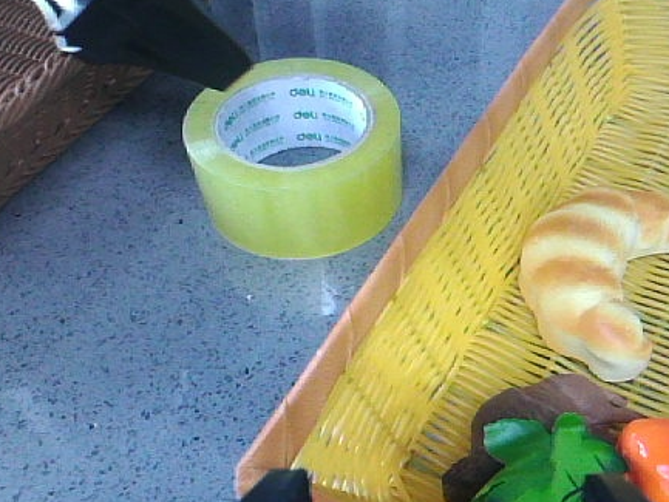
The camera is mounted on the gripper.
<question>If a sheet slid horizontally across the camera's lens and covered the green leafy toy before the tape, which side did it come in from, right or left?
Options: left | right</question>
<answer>right</answer>
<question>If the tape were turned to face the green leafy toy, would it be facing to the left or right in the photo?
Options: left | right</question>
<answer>right</answer>
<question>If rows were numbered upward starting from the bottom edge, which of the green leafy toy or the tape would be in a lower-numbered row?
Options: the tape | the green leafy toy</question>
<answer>the green leafy toy</answer>
